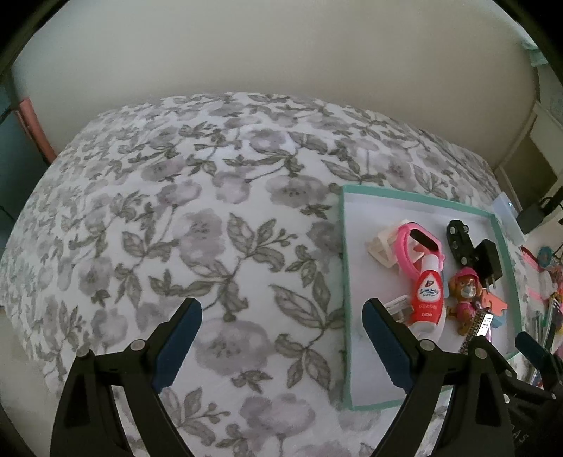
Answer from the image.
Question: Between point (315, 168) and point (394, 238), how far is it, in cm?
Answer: Roughly 14.8 centimeters.

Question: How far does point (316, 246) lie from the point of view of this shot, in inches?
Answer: Roughly 9.1 inches.

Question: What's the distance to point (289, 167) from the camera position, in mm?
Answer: Roughly 287 millimeters.

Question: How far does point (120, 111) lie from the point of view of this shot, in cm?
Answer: Roughly 44.4 centimeters.

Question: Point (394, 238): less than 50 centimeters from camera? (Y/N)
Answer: Y.

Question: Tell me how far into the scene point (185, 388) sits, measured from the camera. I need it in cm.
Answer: Roughly 15.7 centimeters.

